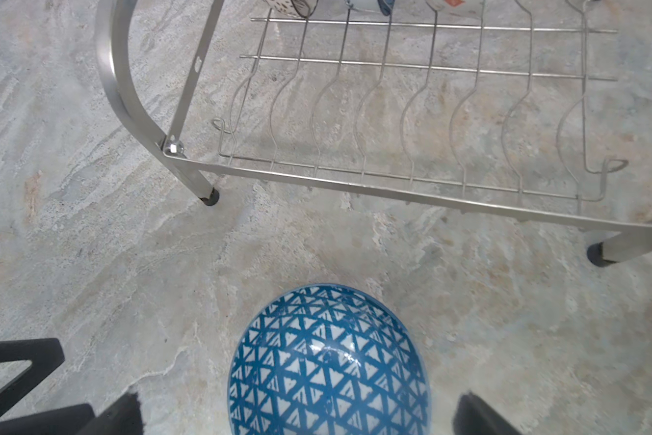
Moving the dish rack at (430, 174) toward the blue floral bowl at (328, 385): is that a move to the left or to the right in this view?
left
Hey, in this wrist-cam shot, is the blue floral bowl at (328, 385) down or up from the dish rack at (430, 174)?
down
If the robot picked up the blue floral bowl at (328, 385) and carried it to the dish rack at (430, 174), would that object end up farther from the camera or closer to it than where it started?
farther
